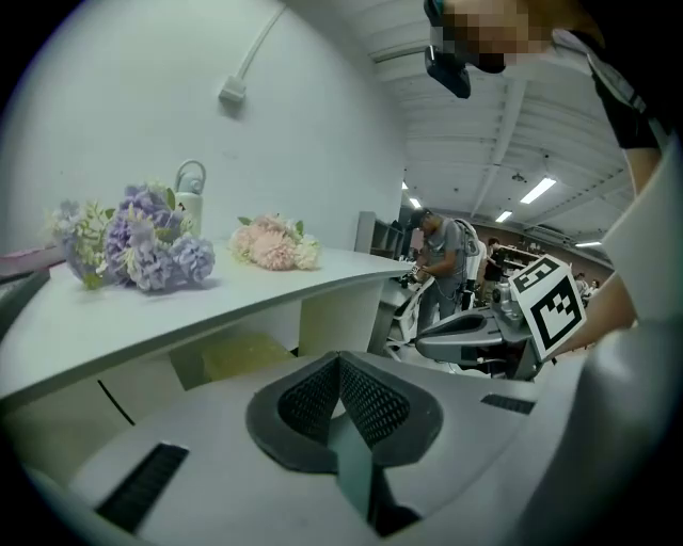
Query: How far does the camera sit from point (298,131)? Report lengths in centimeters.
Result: 58.8cm
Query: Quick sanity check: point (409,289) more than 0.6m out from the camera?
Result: Yes
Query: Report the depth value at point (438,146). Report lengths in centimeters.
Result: 192.0cm
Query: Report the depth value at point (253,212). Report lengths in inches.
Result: 22.2in
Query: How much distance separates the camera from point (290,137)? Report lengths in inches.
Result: 22.5in
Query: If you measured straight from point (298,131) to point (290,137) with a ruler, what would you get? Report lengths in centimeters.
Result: 5.8cm
